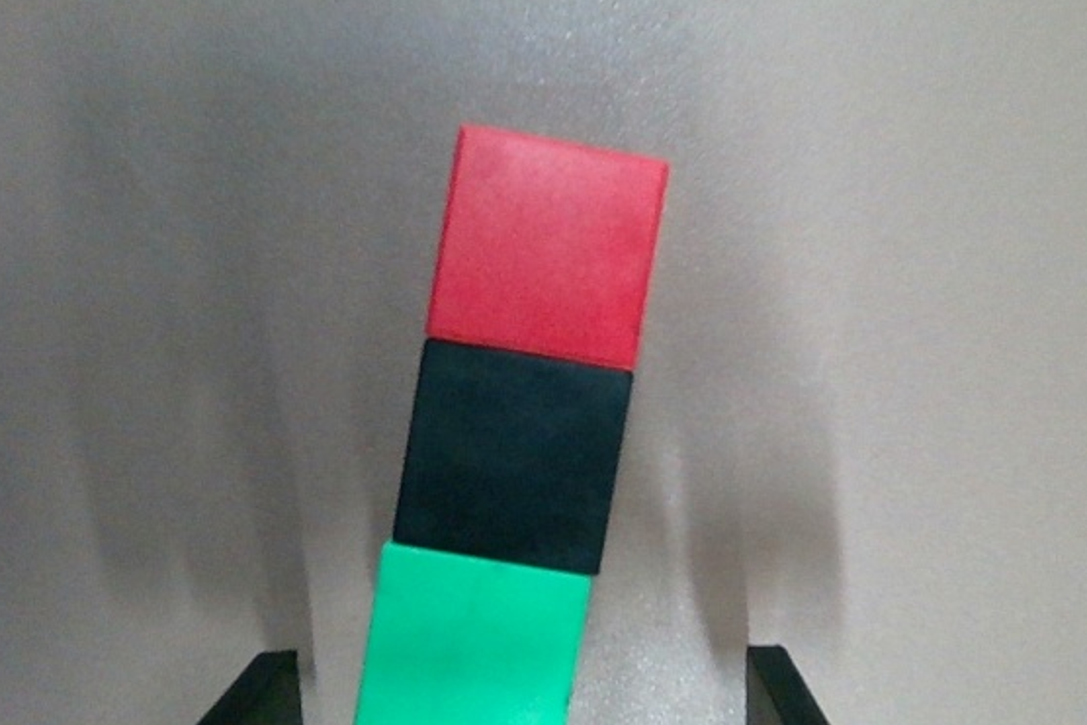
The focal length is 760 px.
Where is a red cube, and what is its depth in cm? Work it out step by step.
Pixel: (552, 247)
Edges: (528, 353), (565, 143)
Span in pixels = √((565 − 528)² + (353 − 143)²) = 213 px
Physical span ≈ 3.2 cm
Depth = focal length × physical span ÷ span in pixels = 760 × 3.2 ÷ 213 = 11.4 cm
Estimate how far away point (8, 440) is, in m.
0.15
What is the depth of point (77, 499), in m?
0.15
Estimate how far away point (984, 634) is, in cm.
15.7
